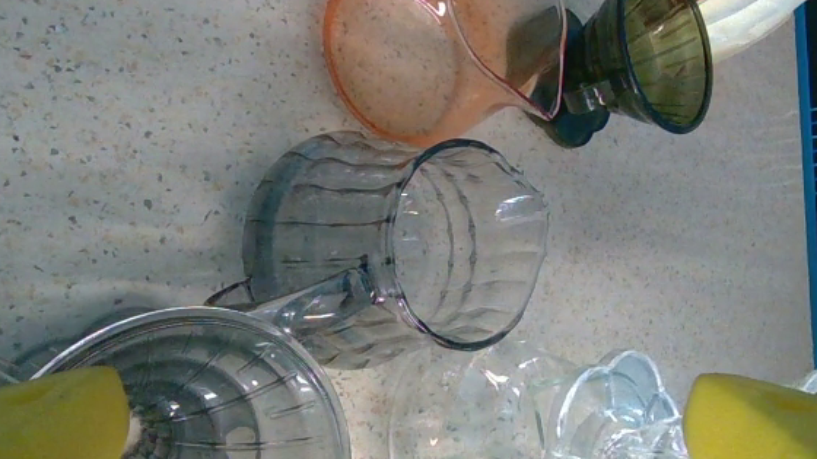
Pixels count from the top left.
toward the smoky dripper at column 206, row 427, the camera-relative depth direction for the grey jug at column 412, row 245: closer
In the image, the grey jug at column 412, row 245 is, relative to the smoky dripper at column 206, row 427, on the right.
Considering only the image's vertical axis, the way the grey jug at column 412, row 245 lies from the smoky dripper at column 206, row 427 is up.
